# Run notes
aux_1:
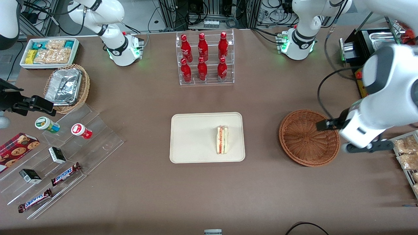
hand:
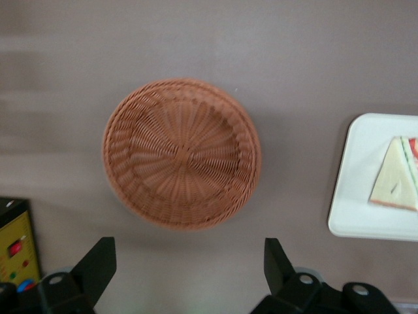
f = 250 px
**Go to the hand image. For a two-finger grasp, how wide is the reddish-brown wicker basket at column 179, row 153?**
291mm

